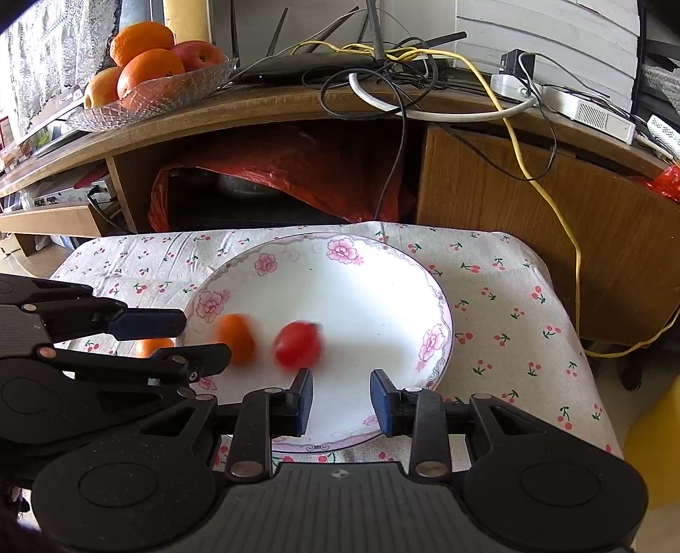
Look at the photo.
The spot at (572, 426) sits 155 mm from the camera.
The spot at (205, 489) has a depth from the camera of 47 mm.
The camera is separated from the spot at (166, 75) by 235 mm.
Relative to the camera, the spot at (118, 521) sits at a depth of 33 mm.
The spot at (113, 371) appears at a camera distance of 94 mm.
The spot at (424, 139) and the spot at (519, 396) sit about 239 mm from each other.
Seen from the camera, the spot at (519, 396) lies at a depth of 179 mm.
